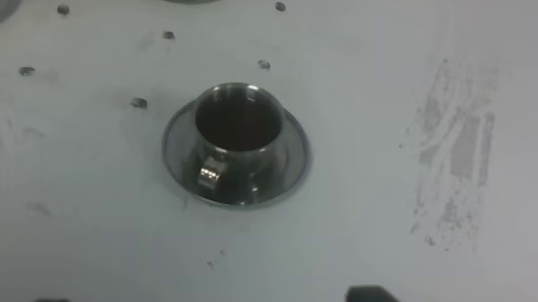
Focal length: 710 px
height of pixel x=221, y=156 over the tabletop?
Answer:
about 3.4 centimetres
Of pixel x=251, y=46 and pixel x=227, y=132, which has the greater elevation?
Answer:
pixel x=227, y=132
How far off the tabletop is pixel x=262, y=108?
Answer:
about 3.3 centimetres
